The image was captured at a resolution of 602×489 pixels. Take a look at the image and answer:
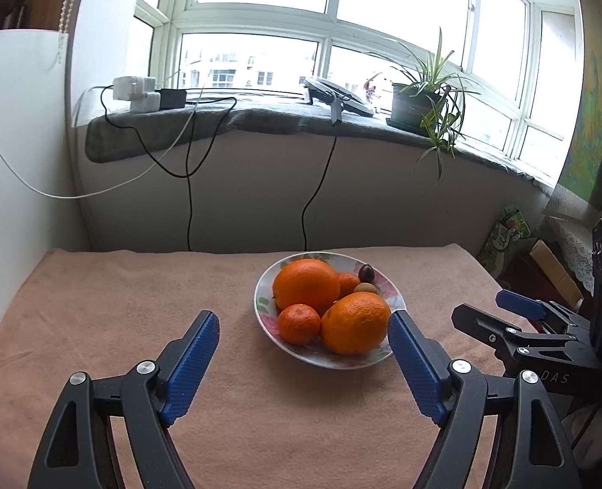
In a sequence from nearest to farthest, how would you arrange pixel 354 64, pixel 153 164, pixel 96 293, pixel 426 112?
1. pixel 96 293
2. pixel 153 164
3. pixel 426 112
4. pixel 354 64

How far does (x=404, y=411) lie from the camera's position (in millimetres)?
206

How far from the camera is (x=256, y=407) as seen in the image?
0.670 feet

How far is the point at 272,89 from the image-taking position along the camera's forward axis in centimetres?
108.8

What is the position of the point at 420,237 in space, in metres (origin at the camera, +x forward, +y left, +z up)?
(0.665, -0.327, 0.019)

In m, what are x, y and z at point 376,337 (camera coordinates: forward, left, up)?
(0.222, -0.070, -0.085)

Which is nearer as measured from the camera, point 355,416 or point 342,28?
point 355,416

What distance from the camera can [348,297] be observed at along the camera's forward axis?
24.4 centimetres

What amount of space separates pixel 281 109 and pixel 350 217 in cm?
27.2

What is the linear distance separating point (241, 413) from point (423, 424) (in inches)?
6.96

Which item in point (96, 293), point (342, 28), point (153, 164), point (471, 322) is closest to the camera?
point (471, 322)

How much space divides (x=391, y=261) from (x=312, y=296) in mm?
211

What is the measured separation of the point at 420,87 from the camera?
0.430m

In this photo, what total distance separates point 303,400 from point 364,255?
269 millimetres

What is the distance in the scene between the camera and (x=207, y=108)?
400 mm

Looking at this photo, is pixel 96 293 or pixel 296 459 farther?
pixel 96 293

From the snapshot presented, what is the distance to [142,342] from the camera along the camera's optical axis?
23.4 cm

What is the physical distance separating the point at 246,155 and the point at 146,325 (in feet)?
1.065

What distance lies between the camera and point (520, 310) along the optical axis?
18.0 centimetres

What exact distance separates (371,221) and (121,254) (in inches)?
20.28

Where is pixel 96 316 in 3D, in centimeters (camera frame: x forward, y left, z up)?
(24.1, 25.3, -8.9)

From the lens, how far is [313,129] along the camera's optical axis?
44.5 cm

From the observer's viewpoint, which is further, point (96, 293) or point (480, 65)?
point (480, 65)
